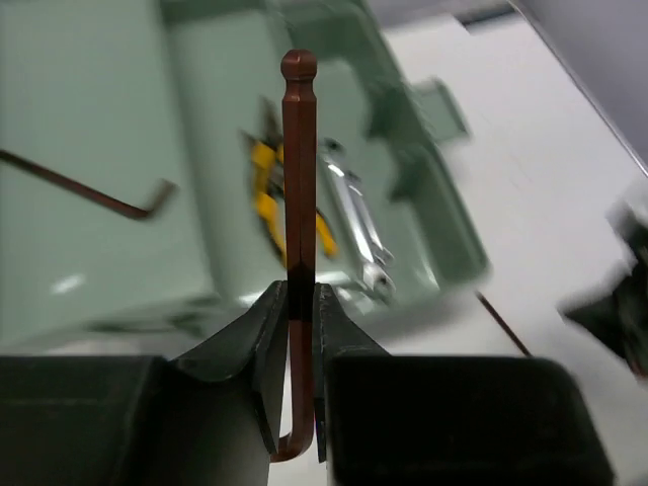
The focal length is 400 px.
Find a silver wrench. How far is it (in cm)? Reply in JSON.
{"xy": [375, 255], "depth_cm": 51.2}
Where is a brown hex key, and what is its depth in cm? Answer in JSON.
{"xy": [298, 63], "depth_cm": 10.6}
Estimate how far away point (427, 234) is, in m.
0.510
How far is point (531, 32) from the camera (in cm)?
67.1
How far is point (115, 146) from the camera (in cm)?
34.3
